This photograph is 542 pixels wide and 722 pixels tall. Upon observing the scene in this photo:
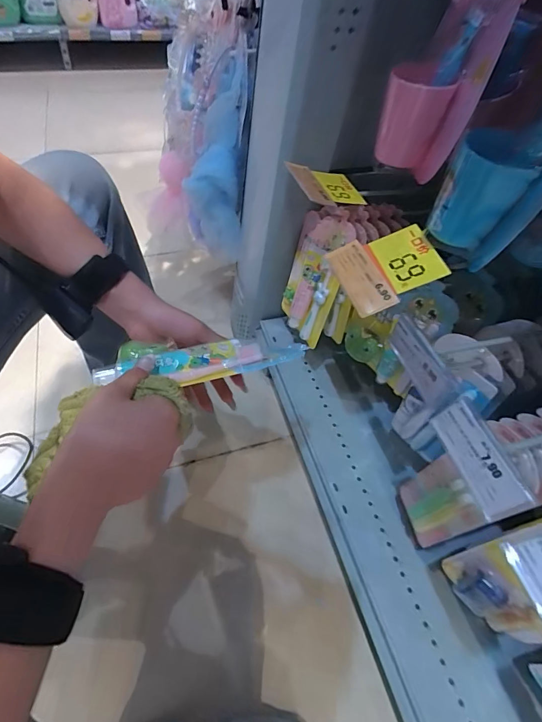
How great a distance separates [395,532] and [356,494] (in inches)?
2.51

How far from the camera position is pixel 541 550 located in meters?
0.277

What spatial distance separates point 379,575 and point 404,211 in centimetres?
47.4

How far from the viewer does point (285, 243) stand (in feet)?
2.131

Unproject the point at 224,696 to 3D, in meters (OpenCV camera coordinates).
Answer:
(-0.068, 0.447, 0.588)

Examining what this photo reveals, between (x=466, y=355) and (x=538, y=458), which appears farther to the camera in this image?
(x=466, y=355)

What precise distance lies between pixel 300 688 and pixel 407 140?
2.405 feet

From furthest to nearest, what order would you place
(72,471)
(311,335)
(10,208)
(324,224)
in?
(311,335) → (324,224) → (10,208) → (72,471)

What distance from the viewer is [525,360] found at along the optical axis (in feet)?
1.390

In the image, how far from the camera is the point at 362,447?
63.1cm

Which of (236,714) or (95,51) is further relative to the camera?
(95,51)

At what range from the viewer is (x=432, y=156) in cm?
40.1

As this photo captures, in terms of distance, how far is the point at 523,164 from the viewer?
0.299 m

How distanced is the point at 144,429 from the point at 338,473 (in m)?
0.405

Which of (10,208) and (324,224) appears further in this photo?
(324,224)

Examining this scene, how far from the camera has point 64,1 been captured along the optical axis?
4.720 ft

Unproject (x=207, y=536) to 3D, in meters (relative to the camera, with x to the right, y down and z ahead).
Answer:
(-0.111, 0.288, 0.692)

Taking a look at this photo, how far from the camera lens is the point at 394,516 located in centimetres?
58.0

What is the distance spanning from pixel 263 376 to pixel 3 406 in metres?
0.553

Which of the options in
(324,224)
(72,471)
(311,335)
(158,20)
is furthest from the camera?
(158,20)

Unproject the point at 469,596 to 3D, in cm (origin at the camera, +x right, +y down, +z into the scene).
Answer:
(19.2, 22.6, 43.7)

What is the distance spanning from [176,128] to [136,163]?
2.479 ft

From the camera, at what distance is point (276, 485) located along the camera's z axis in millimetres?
756
